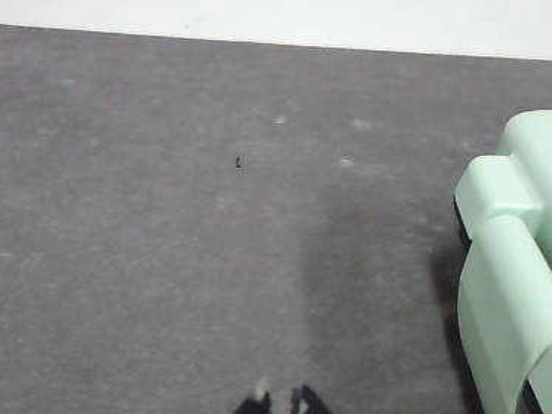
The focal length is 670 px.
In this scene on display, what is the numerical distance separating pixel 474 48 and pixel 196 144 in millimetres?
366

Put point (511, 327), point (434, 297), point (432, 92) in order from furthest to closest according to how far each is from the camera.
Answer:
point (432, 92) → point (434, 297) → point (511, 327)

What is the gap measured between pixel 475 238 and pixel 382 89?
0.350 metres

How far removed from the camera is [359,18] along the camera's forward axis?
0.698m

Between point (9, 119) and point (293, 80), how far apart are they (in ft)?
0.804

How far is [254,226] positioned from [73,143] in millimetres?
164

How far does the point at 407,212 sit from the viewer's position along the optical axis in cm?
41.8

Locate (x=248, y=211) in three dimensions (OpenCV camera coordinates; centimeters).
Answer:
(-1.7, 0.3, 41.0)

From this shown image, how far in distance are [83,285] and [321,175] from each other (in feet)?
0.606

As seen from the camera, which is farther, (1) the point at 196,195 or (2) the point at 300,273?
(1) the point at 196,195

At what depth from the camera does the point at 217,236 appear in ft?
1.258

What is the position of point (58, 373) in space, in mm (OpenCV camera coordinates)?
(-92, 71, 284)

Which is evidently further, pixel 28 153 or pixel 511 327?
pixel 28 153

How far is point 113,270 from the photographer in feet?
1.151

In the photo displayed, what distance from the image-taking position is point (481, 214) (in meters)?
0.283

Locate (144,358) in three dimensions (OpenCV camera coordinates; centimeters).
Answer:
(-5.8, 6.7, 29.5)

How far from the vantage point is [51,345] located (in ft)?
0.982

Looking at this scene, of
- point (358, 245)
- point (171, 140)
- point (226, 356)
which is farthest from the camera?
point (171, 140)

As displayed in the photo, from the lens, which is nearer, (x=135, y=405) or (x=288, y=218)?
(x=135, y=405)

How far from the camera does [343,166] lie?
0.471 metres

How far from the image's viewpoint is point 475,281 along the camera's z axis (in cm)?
27.6

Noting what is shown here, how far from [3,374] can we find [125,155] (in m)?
0.215

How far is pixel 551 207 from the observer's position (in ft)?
0.876
